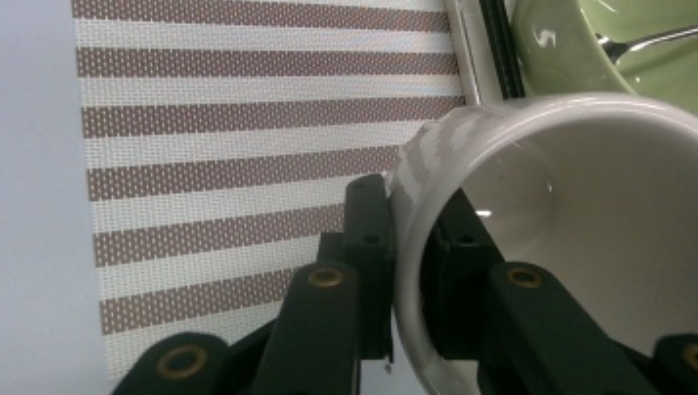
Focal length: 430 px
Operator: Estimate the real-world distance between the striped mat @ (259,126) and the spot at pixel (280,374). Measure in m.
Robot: 0.131
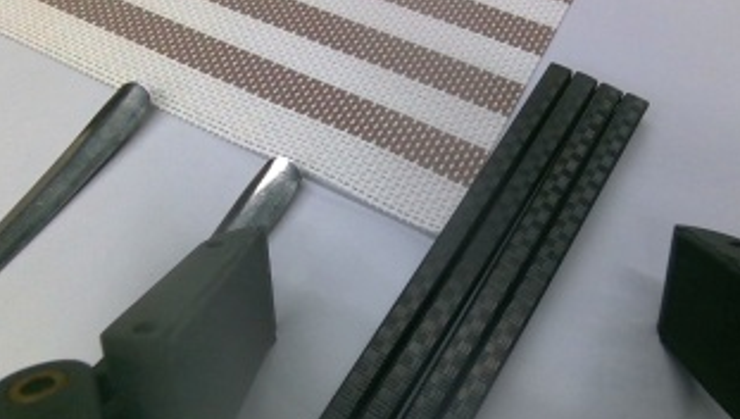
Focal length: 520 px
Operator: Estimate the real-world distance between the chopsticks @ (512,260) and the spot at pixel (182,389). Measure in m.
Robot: 0.065
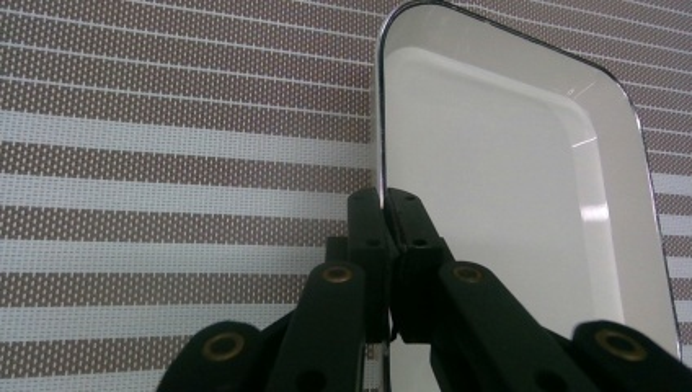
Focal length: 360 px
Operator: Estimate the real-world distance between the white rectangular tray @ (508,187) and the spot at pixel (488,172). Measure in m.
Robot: 0.013
